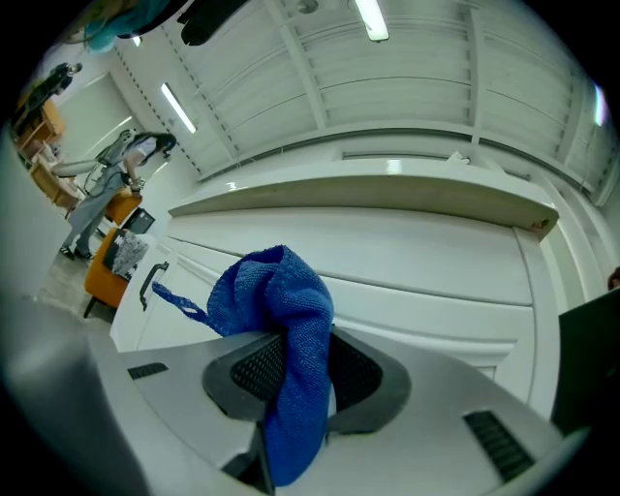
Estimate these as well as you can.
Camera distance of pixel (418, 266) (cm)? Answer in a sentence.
Pixel (418, 266) sits 11.2 centimeters from the camera.
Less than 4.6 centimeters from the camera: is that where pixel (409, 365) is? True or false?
False.
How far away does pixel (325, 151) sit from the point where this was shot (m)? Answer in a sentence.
Pixel (325, 151) sits 1.598 meters from the camera.
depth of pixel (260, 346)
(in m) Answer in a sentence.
The distance between the lens and pixel (260, 346) is 0.065 meters.
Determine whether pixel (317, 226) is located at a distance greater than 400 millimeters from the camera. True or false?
False.
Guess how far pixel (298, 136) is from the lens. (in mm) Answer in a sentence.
Looking through the camera, pixel (298, 136) is about 1799 millimeters away.
